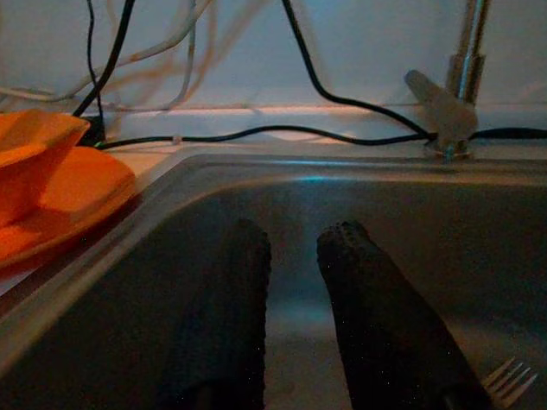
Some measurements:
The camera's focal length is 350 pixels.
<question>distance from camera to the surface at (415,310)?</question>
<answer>Roughly 0.065 m from the viewpoint.</answer>
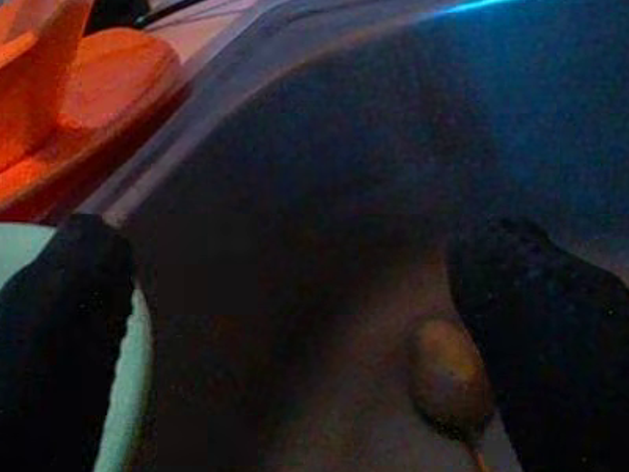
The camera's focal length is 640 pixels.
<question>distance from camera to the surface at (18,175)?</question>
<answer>Roughly 0.295 m from the viewpoint.</answer>
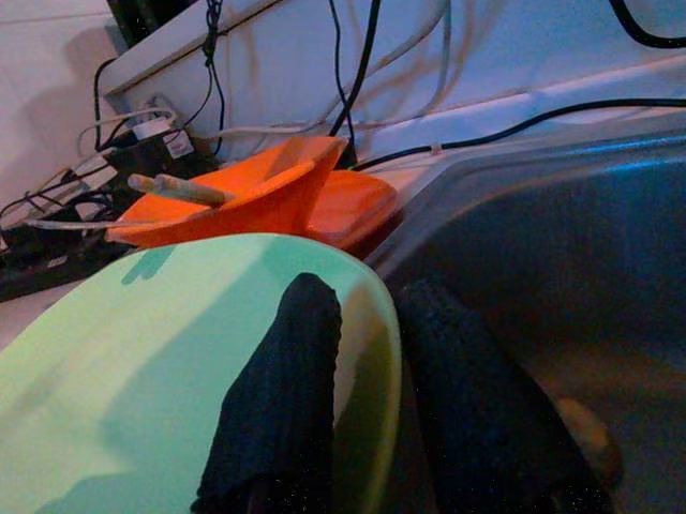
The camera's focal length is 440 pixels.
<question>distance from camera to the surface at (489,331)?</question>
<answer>Roughly 0.076 m from the viewpoint.</answer>
